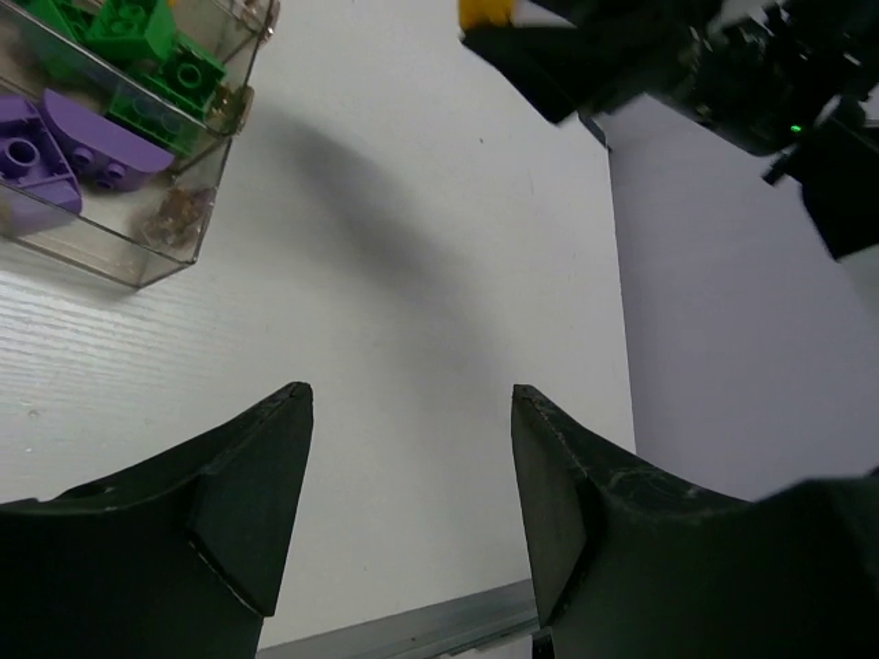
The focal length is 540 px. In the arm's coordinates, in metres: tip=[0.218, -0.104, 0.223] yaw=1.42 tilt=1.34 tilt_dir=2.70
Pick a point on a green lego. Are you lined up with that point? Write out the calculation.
Green lego: at (132, 30)
Going straight down, the gripper lands at: (101, 446)
Gap right in the image ≈ -0.041 m, ignoring height (the point only appears right of the landing spot because of the viewpoint)
Gap up in the image ≈ 0.210 m
Image right, in the arm's axes = (cos(yaw), sin(yaw)) = (cos(1.42), sin(1.42)) = (0.150, 0.989)
Image up, in the arm's axes = (-sin(yaw), cos(yaw)) = (-0.989, 0.150)
Move = gap right * image right + gap up * image up = -0.041 * (0.150, 0.989) + 0.210 * (-0.989, 0.150) = (-0.214, -0.009) m
New position = tip + move = (0.218, -0.104) + (-0.214, -0.009) = (0.004, -0.113) m
Length of the move = sqrt((-0.214)^2 + (-0.009)^2) = 0.214 m
Lined up (within 0.02 m)? 0.214 >= 0.02, so no
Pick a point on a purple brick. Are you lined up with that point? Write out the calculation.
Purple brick: at (105, 151)
Going straight down, the gripper lands at: (101, 446)
Gap right in the image ≈ -0.038 m
Gap up in the image ≈ 0.143 m
Image right, in the arm's axes = (cos(yaw), sin(yaw)) = (cos(1.42), sin(1.42)) = (0.150, 0.989)
Image up, in the arm's axes = (-sin(yaw), cos(yaw)) = (-0.989, 0.150)
Move = gap right * image right + gap up * image up = -0.038 * (0.150, 0.989) + 0.143 * (-0.989, 0.150) = (-0.147, -0.016) m
New position = tip + move = (0.218, -0.104) + (-0.147, -0.016) = (0.071, -0.120) m
Length of the move = sqrt((-0.147)^2 + (-0.016)^2) = 0.148 m
Lined up (within 0.02 m)? 0.148 >= 0.02, so no
